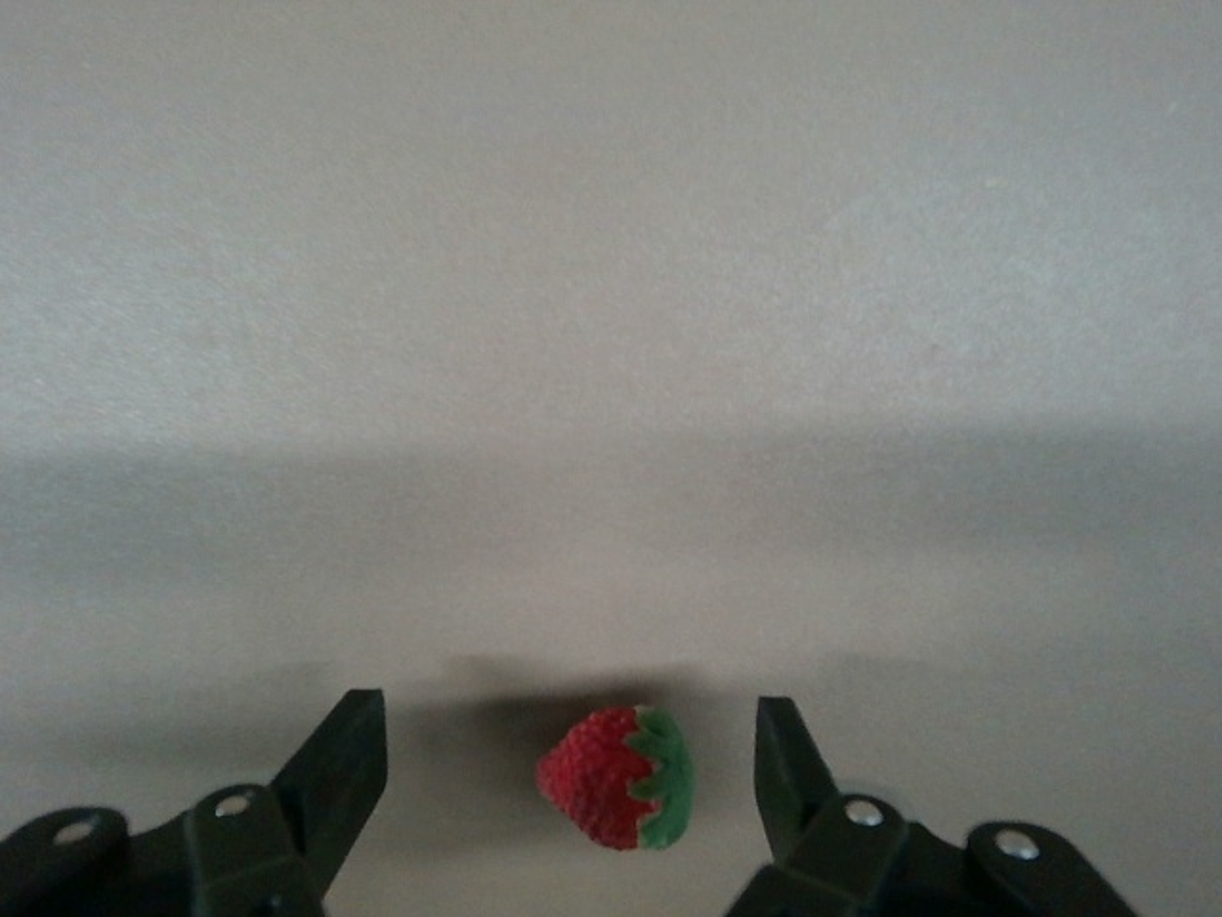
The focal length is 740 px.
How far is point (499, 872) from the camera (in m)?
0.180
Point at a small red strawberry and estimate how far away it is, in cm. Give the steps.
Location: (617, 774)
Edges: (577, 726), (682, 831)
Span in the image = sqrt((682 - 577)^2 + (831 - 726)^2) = 148 px
True span: about 3.1 cm
Depth = focal length * true span / span in the image = 740 * 3.1 / 148 = 15.5 cm
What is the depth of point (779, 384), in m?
0.174
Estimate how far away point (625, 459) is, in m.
0.173
